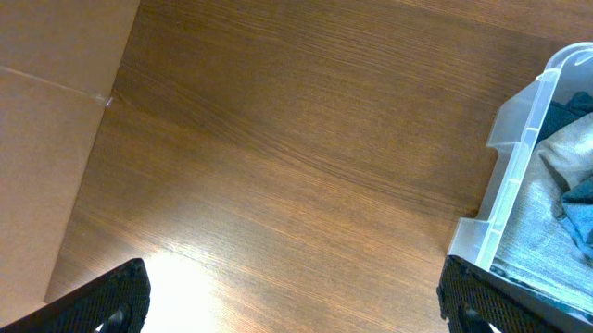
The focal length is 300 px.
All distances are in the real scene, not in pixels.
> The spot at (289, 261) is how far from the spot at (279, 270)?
2.2 cm
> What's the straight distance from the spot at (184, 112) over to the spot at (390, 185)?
34.3 cm
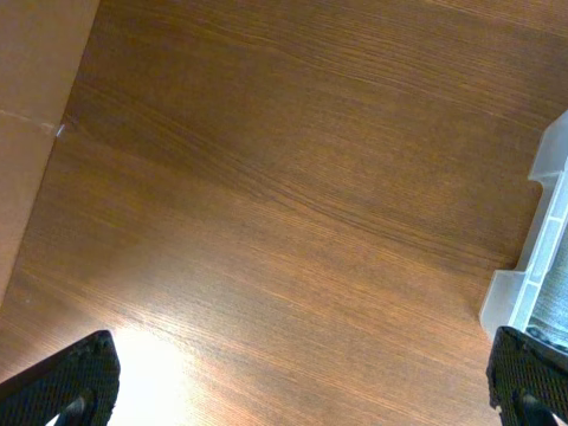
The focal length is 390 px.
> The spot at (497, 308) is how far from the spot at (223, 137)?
35.9 cm
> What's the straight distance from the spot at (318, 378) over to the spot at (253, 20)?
43.7 cm
